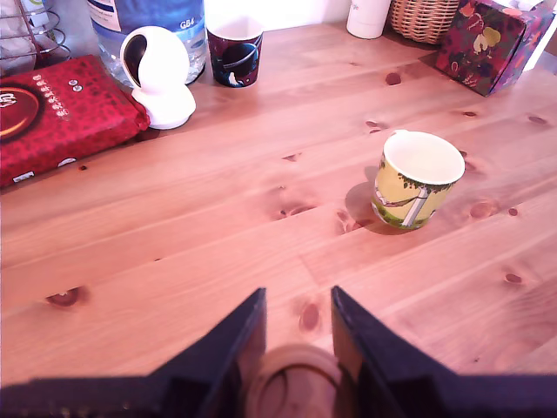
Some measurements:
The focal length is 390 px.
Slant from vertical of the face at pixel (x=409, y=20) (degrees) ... 8°
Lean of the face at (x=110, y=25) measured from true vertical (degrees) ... 3°
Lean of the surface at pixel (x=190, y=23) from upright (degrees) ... 3°
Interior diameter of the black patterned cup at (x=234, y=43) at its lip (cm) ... 7.8 centimetres
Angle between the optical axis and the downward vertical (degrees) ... 41°
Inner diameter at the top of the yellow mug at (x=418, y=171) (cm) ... 7.8 centimetres
